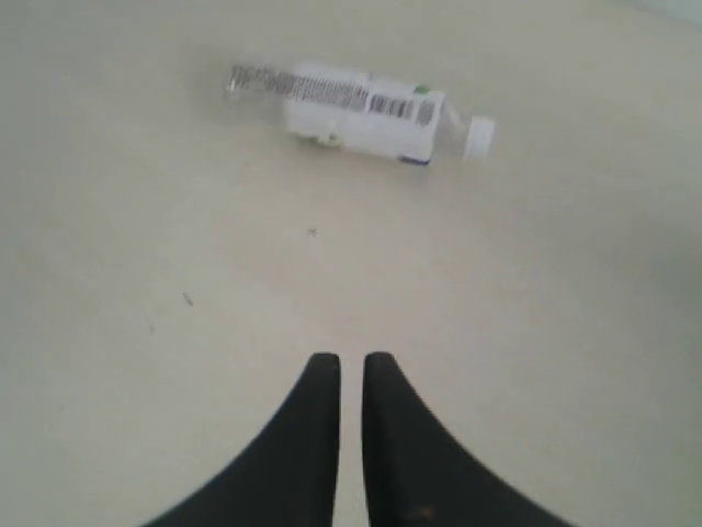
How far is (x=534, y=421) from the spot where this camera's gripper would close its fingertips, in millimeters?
263

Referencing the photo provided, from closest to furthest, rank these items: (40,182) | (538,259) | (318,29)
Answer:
1. (538,259)
2. (40,182)
3. (318,29)

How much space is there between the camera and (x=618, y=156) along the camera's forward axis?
17.12 inches

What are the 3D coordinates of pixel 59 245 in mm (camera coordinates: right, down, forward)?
(-222, 2, 419)

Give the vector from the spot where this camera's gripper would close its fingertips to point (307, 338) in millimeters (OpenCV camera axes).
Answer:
(-28, 35, 254)

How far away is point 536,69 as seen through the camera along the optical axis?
0.49 meters

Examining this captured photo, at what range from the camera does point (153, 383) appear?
36.5cm

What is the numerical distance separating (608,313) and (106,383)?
343 mm

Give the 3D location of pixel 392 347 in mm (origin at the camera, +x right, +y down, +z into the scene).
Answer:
(29, 71, 369)

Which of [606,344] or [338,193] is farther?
[338,193]

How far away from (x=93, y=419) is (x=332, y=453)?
0.30 m

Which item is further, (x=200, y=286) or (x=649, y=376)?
(x=200, y=286)

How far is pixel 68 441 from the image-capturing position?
1.151 ft

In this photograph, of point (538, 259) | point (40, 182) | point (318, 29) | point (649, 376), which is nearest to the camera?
point (649, 376)

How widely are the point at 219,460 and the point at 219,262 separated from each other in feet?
0.45

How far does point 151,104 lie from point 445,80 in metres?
0.26

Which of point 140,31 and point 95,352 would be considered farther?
point 140,31

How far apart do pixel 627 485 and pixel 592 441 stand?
0.03 metres

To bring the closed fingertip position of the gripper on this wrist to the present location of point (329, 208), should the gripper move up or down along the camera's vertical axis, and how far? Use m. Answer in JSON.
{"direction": "up", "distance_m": 0.059}

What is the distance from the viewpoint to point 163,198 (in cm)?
43.5

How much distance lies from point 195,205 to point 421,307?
0.639 feet

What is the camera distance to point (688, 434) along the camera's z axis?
33.4 cm

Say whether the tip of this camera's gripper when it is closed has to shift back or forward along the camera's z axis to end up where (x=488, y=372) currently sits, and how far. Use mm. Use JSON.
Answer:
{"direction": "forward", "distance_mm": 237}

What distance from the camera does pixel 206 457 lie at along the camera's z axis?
13.48 inches

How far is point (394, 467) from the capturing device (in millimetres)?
78

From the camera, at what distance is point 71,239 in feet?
1.38

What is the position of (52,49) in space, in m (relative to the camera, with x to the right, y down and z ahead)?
(-0.284, -0.184, 0.522)
